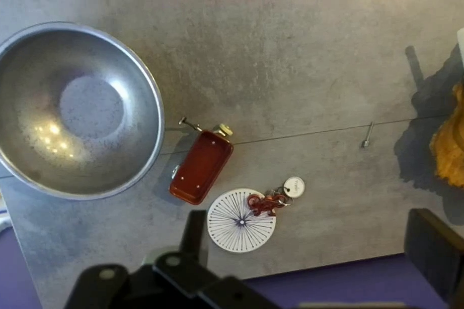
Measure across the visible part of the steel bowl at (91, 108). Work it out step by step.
Physical size: about 19.9 cm
Edges: (23, 181), (119, 42)
Apparent size = sqrt((119 - 23)^2 + (181 - 42)^2) = 169 px
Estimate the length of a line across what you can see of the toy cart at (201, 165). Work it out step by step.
Physical size: about 10.5 cm
Edges: (195, 204), (207, 129)
Apparent size = sqrt((207 - 195)^2 + (204 - 129)^2) = 76 px
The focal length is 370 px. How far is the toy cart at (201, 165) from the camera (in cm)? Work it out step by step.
Depth = focal length * physical size / apparent size = 370 * 10.5 / 76 = 51.1 cm
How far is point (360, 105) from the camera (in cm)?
52.6
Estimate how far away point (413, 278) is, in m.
0.574
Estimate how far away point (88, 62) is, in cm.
46.1
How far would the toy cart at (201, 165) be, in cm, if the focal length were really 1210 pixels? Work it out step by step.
Depth = focal length * physical size / apparent size = 1210 * 10.5 / 76 = 167.2 cm
